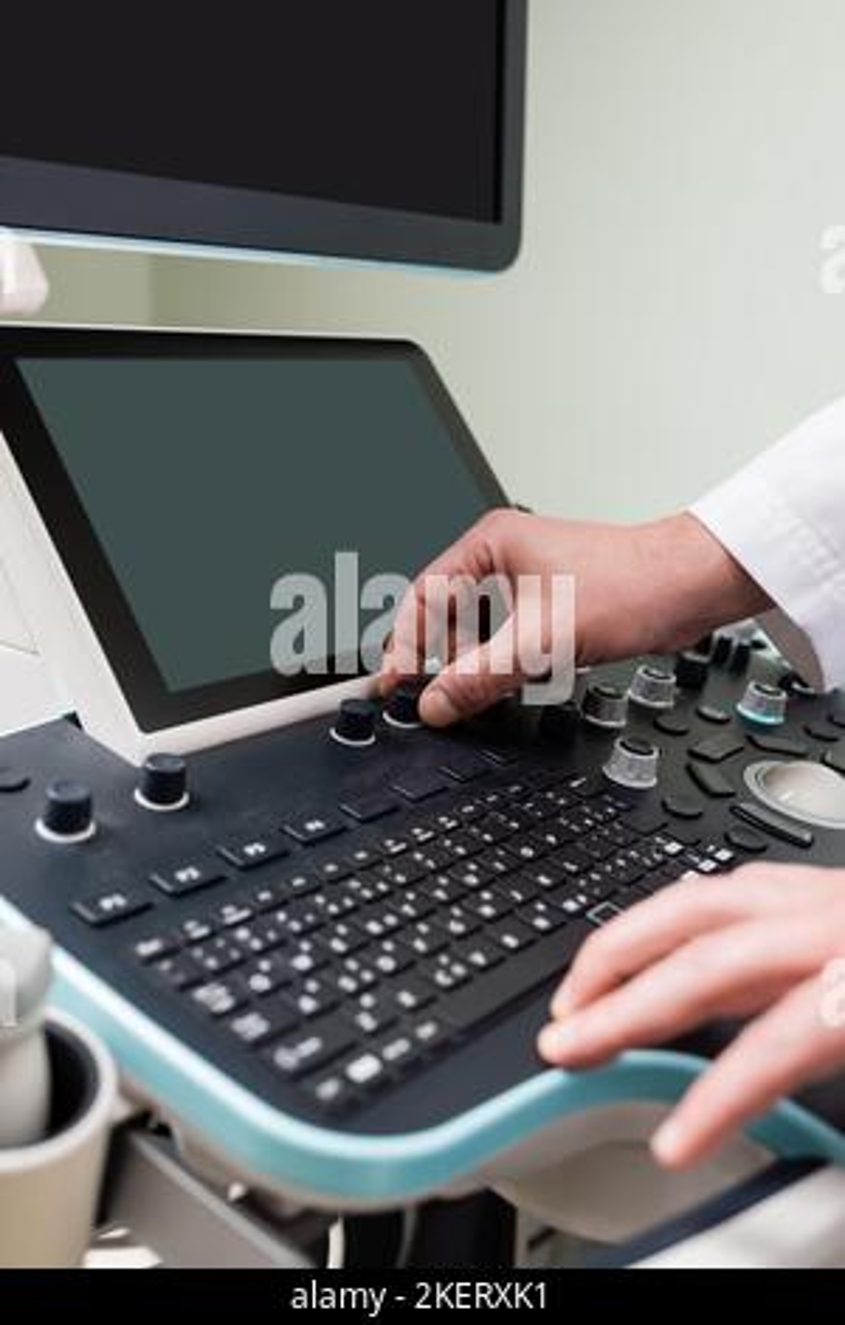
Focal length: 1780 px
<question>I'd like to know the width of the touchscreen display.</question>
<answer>9.0 in</answer>
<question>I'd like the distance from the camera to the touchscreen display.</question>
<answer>36.5 in</answer>
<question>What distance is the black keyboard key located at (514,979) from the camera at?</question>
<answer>28.8 in</answer>
